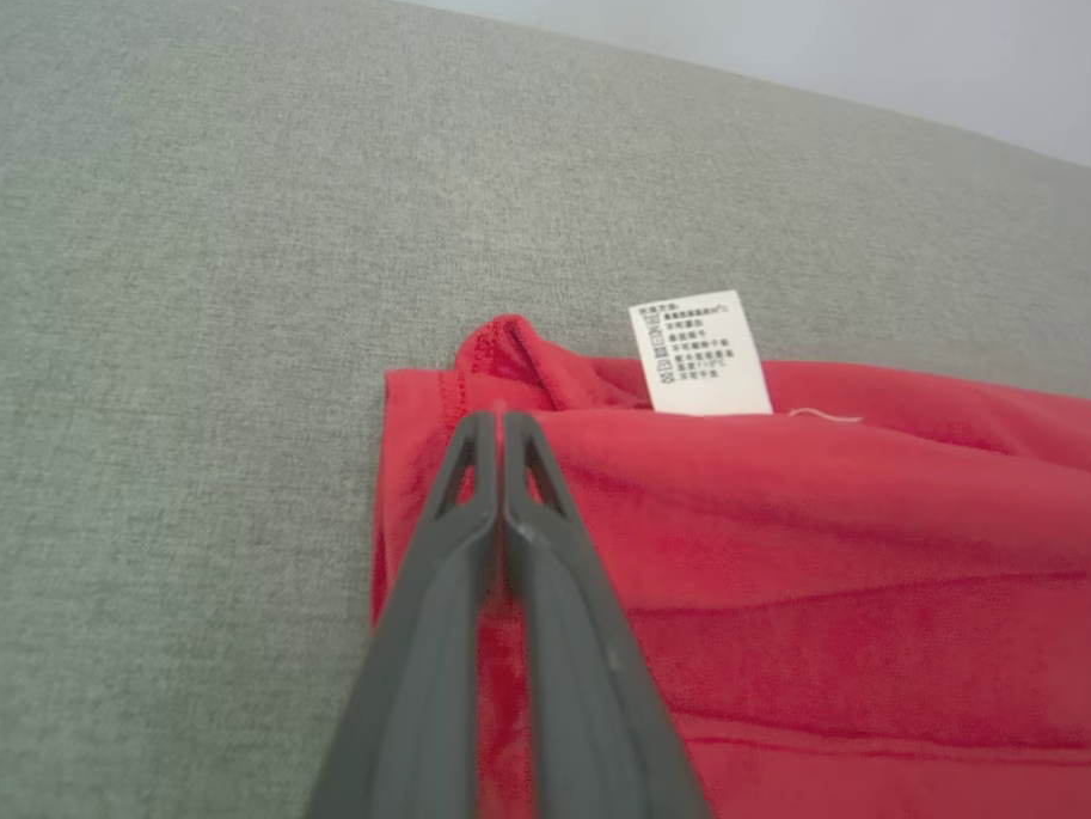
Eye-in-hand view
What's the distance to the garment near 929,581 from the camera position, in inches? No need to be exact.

5in

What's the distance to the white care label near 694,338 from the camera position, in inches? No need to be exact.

5in

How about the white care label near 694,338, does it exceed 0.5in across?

yes

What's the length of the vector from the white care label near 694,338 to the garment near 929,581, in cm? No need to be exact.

8cm

